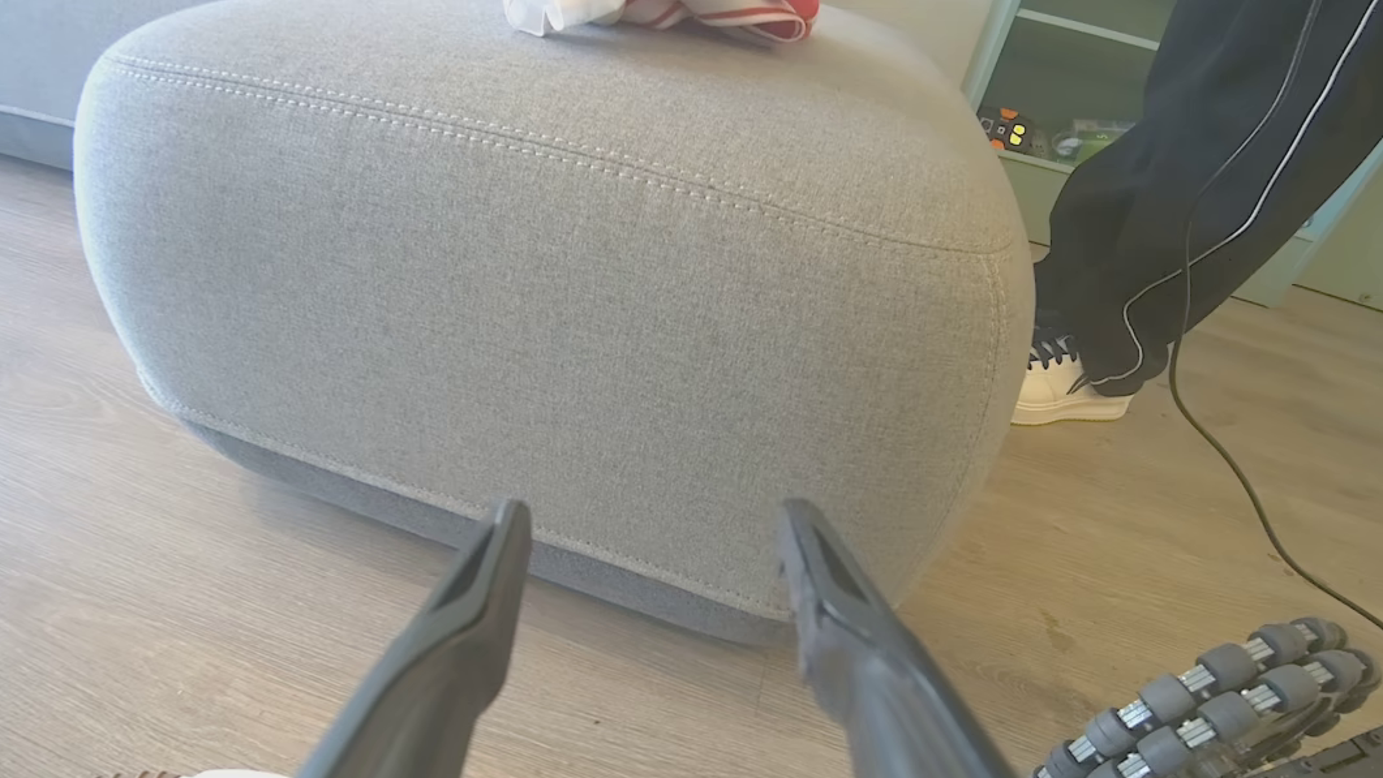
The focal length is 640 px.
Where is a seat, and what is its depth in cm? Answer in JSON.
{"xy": [546, 280], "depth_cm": 29.8}
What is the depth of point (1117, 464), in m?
0.82
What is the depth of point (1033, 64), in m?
1.32
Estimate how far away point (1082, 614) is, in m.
0.59
